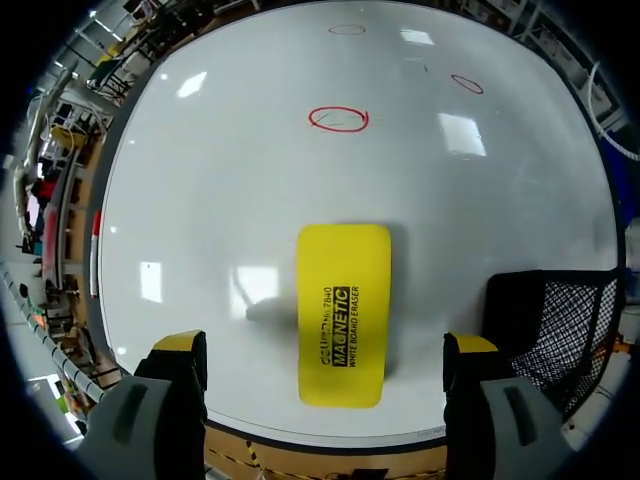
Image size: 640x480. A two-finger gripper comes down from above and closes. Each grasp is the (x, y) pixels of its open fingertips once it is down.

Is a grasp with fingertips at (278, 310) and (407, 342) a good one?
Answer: Yes

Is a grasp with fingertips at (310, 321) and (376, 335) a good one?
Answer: No

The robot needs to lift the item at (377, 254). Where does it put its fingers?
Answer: [[288, 316], [400, 318]]

